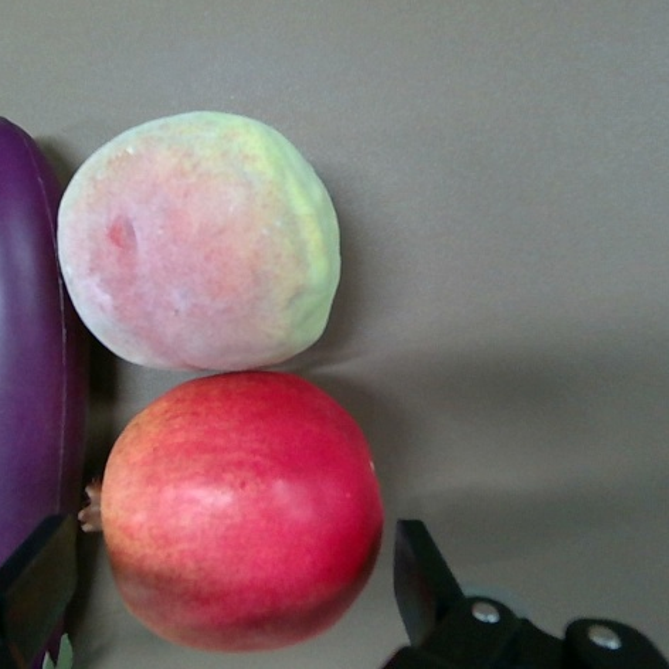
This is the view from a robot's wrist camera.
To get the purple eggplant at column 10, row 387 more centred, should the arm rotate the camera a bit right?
no
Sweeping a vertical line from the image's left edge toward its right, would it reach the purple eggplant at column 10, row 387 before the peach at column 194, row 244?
yes
